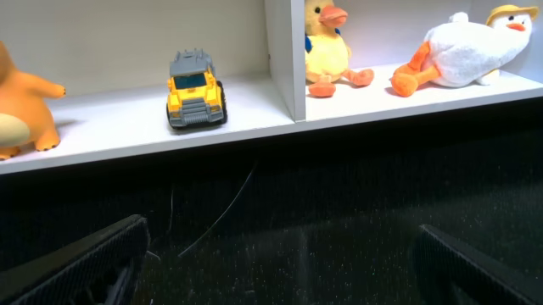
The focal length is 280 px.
From the viewpoint of this photo, the spot at pixel column 433, row 51 is 32 cm away.
From the lens, the spot at pixel column 131, row 46 is about 42 cm away.
The camera is separated from the spot at pixel column 33, row 275 by 6 cm.
From the viewpoint of this photo, the spot at pixel column 467, row 186 is 33 cm away.
The spot at pixel column 473, row 245 and the spot at pixel column 501, row 47 sit about 22 cm from each other.
In camera coordinates, the spot at pixel column 496, row 98 has a depth of 31 cm.
From the spot at pixel column 467, row 186 to the spot at pixel column 131, row 46 it is 50 cm.
